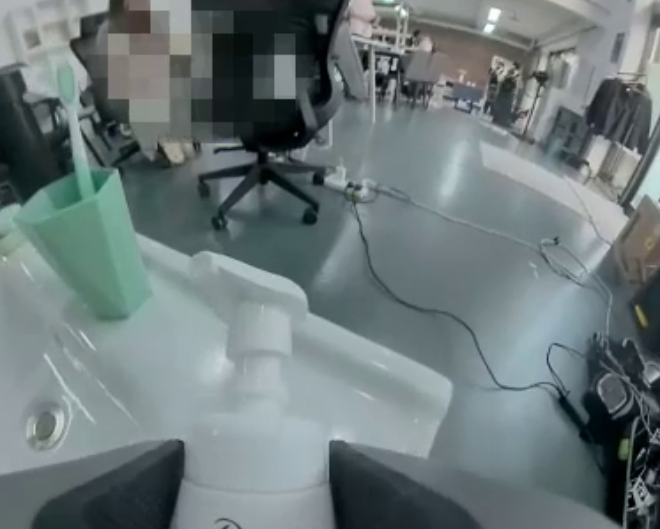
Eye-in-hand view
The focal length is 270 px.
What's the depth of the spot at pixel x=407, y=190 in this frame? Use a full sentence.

The camera is separated from the spot at pixel x=407, y=190 by 1.60 meters.

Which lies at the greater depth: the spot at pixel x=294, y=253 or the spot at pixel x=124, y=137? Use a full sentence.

Checking the spot at pixel x=294, y=253 against the spot at pixel x=124, y=137, the farther from the camera turns out to be the spot at pixel x=124, y=137.

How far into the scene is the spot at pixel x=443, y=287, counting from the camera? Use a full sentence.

The camera depth at the spot at pixel x=443, y=287 is 1.02 meters.

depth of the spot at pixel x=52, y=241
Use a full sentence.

The distance between the lens and the spot at pixel x=52, y=241 is 0.11 meters.

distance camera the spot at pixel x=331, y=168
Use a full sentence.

The image puts the spot at pixel x=331, y=168 at a depth of 1.53 meters.

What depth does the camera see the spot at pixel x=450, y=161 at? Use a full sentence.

The spot at pixel x=450, y=161 sits 2.18 meters from the camera.

